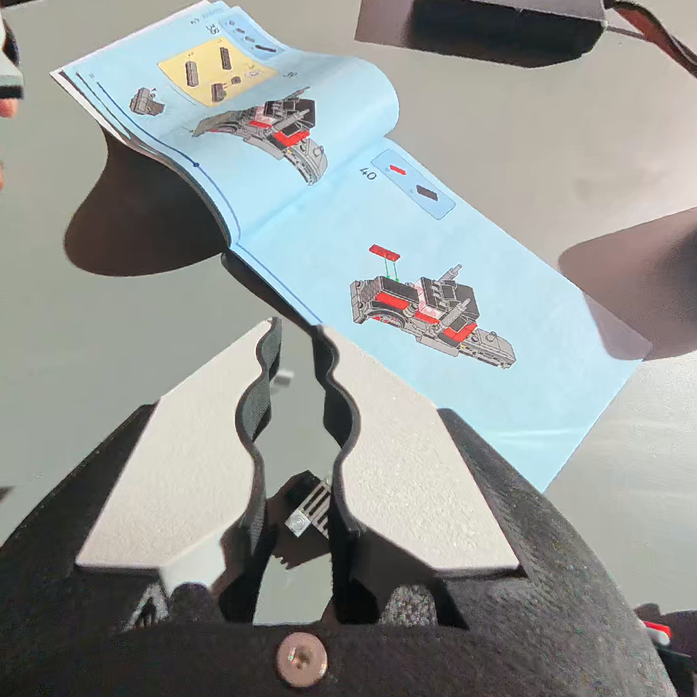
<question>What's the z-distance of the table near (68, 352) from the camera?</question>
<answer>19.5 cm</answer>
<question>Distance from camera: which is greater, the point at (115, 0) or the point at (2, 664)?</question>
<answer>the point at (115, 0)</answer>
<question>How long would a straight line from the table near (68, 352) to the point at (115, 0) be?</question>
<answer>26.9 cm</answer>
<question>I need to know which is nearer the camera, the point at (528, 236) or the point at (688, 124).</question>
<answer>the point at (528, 236)</answer>
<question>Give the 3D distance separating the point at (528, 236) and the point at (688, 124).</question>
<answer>16.6 cm</answer>
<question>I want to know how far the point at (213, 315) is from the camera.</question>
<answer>21.5 cm</answer>
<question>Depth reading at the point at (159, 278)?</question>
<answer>21.8 cm</answer>
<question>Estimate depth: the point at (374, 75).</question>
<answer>25.0 cm</answer>
